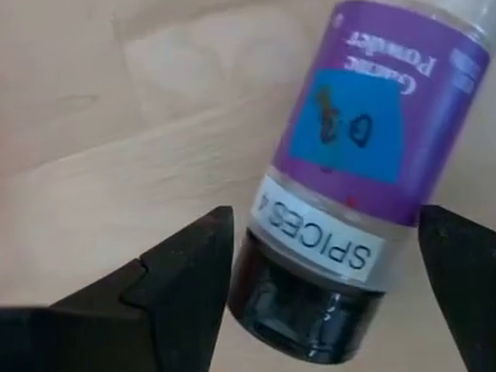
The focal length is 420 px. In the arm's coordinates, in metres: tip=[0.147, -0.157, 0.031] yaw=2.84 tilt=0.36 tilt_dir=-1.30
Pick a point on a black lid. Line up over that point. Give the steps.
Black lid: at (306, 314)
Going straight down, the gripper lands at: (325, 222)
Error right in the picture ≈ -0.003 m
Error up in the picture ≈ -0.022 m
Picture right, in the arm's axes = (cos(yaw), sin(yaw)) = (cos(2.84), sin(2.84)) = (-0.955, 0.297)
Picture up, in the arm's axes = (-sin(yaw), cos(yaw)) = (-0.297, -0.955)
Move = error right * picture right + error up * picture up = -0.003 * (-0.955, 0.297) + (-0.022) * (-0.297, -0.955) = (0.009, 0.020) m
Target = tip + move = (0.147, -0.157) + (0.009, 0.020) = (0.156, -0.137) m
Length of the move = sqrt(0.009^2 + 0.020^2) = 0.022 m
Lined up already (within 0.02 m)? 0.022 >= 0.02, so no
